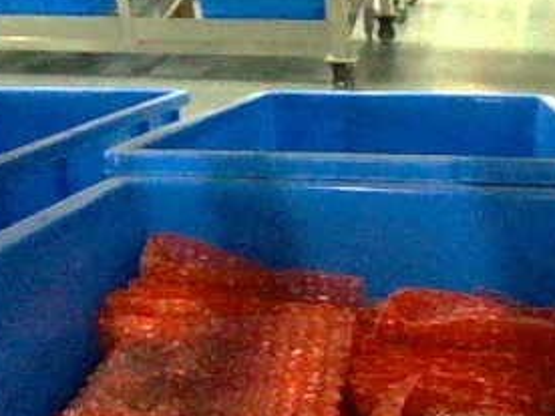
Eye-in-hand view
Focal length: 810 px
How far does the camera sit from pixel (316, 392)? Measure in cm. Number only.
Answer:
38.1
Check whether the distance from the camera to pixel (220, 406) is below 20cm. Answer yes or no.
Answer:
No
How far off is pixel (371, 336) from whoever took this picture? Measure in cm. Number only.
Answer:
43.5
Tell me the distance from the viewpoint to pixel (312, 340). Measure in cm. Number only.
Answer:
42.3
